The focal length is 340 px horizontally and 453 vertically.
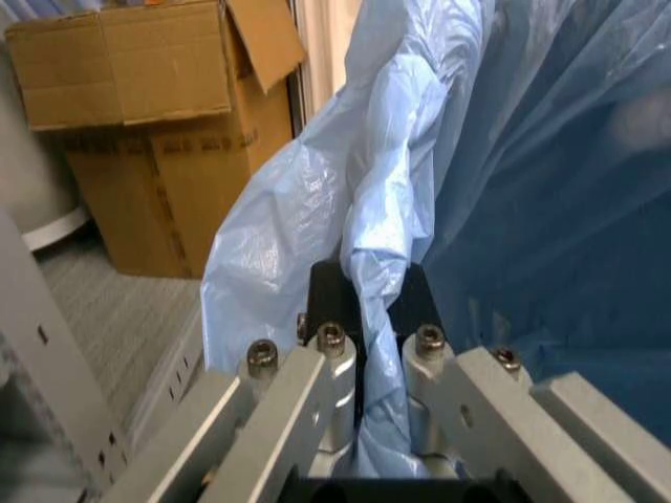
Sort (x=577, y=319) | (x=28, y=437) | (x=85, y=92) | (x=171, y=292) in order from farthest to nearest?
(x=171, y=292)
(x=85, y=92)
(x=28, y=437)
(x=577, y=319)

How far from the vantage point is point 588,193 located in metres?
0.190

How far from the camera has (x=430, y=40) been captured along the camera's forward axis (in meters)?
0.127

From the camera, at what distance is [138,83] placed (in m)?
0.699

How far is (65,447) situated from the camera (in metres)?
0.405

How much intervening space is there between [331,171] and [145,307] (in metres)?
0.874

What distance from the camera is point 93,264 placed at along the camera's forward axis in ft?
3.288

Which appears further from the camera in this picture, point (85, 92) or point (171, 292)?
point (171, 292)

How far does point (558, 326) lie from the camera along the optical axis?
21.9 centimetres

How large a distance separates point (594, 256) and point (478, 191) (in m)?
0.079

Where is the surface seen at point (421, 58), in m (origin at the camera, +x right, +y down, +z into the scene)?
(0.033, -0.053, 0.123)

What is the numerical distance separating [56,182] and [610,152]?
3.800ft

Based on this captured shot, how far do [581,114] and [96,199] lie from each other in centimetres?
99.7

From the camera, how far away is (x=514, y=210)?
0.205m

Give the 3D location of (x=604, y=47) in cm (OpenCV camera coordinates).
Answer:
(12.6, -7.1, 15.6)

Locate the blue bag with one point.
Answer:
(366,232)

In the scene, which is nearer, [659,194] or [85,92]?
[659,194]

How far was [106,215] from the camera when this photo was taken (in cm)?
87.6
